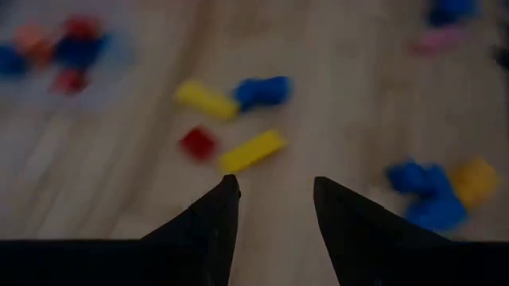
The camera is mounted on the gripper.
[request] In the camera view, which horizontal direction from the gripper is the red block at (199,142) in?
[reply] left
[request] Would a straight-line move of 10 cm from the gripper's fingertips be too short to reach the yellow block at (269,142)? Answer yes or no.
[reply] yes
